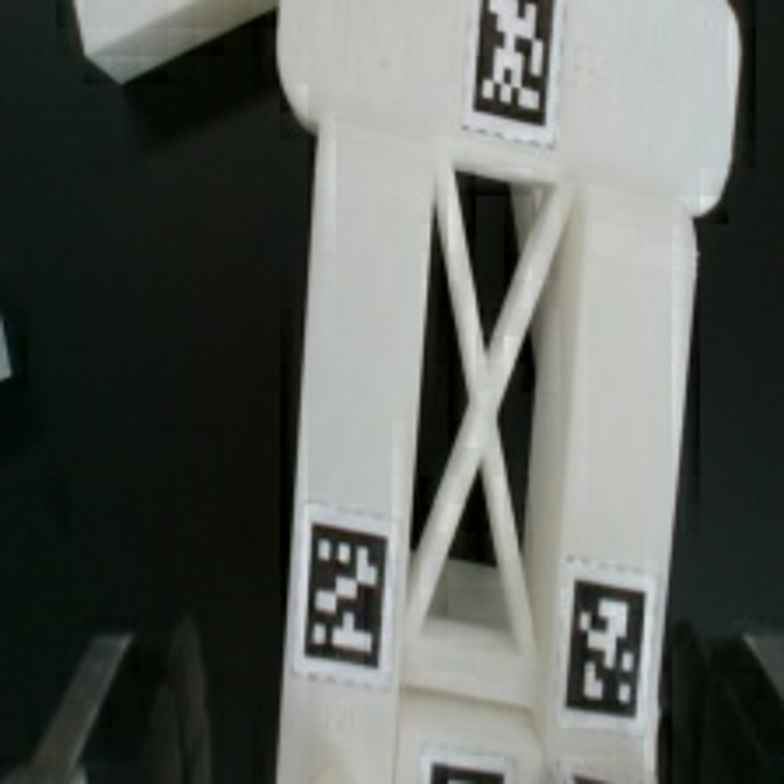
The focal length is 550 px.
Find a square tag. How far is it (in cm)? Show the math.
Location: (348, 558)
Edges: (300, 593), (391, 597)
Apparent size = sqrt((391 - 300)**2 + (597 - 593)**2) = 91 px
Real size ~ 2.4 cm
Distance from the camera = focal length * real size / apparent size = 550 * 2.4 / 91 = 14.5 cm
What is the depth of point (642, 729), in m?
0.151
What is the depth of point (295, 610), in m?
0.144
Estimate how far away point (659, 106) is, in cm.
14.8
